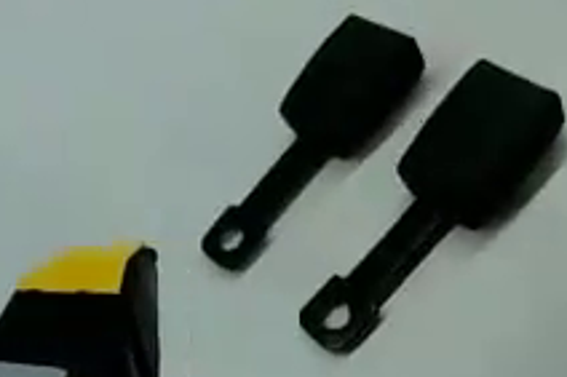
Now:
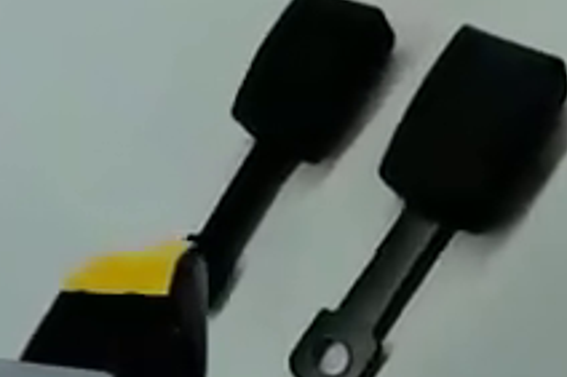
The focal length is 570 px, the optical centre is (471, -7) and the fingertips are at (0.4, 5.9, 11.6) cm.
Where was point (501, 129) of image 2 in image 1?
[502, 147]
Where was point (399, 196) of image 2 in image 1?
[411, 192]
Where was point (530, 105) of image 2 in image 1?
[530, 129]
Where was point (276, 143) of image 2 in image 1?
[314, 139]
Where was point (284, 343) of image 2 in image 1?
[298, 300]
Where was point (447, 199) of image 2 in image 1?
[451, 198]
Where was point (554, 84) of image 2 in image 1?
[552, 114]
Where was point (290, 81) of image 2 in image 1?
[331, 90]
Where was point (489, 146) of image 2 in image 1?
[491, 159]
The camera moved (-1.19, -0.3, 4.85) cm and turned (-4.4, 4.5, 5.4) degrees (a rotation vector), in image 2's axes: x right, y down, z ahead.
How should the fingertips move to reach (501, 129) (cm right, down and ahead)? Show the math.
Same point in image 1: (502, 147)
Lens distortion: small
With the camera's turn undone = (502, 147) rotated by (4.4, -4.5, -5.4) degrees = (469, 99)
Shift in x = 469 − 501 = -32 px
Pixels from centre = 469 − 471 = -2 px
Depth = (focal length × move right − pixels from centre × move ahead) / shift = (570 × (-1.19) − (-2) × 4.85) / (-32) = (-678.3 − (-9.7)) / (-32) = -668.6 / (-32) = 20.9 cm
Right of the camera = (x − centre x) × depth / focal length = (501 − 471) × 20.9 / 570 = 1.1 cm
Down from the camera = (y − centre y) × depth / focal length = (129 − (-7)) × 20.9 / 570 = 5.0 cm
Offset = (right, down, depth) − fingertips = (1.1, 5.0, 20.9) − (0.4, 5.9, 11.6) = (0.7, -0.9, 9.3) cm
Between the fingers? no
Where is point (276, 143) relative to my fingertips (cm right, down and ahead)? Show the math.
Same point in image 1: (314, 139)
Lens distortion: large, but it has little effect on this depth
With the camera's turn undone = (314, 139) rotated by (4.4, -4.5, -5.4) degrees = (281, 112)
Shift in y = 112 − 143 = -31 px
Pixels from centre = 112 − (-7) = 119 px
Depth = (focal length × move down − pixels from centre × move ahead) / shift = (570 × (-0.3) − 119 × 4.85) / (-31) = (-171 − 577.15) / (-31) = -748.15 / (-31) = 24.1 cm
Right of the camera ≈ -8.8 cm
Down from the camera ≈ 6.7 cm
Offset = (right, down, depth) − fingertips = (-8.8, 6.7, 24.1) − (0.4, 5.9, 11.6) = (-9.2, 0.8, 12.5) cm
Between the fingers? no
